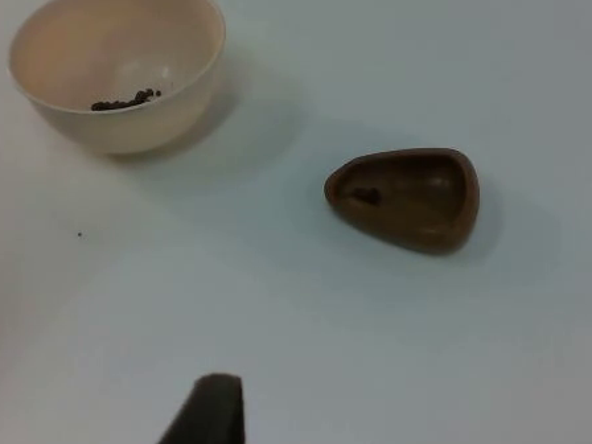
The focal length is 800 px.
Is the cup located at [405, 197] less than 40 in out from the lens? Answer yes or no. Yes.
what is distance of the spot at [350, 226] to the camera
Report lengths in inches. Round it. About 20 in.
Checking: how far is the spot at [350, 366] from my camera right now, in inches? Round it. About 18 in.
What margin of depth does the bowl located at [118, 65] have over the spot at [591, 223], in inches? Round it. About 4 in.
Estimate the camera's range to the spot at [408, 3]. Report lengths in inches. Round it. About 26 in.
Tell me the distance between the camera and the spot at [183, 389]. Report lengths in inches. Round it. About 17 in.
what's the real distance the bowl located at [118, 65] to the cup located at [405, 197]
Report lengths in inches. Round it. About 10 in.
How far does the camera sit from the spot at [575, 350], in inches? Round it. About 18 in.
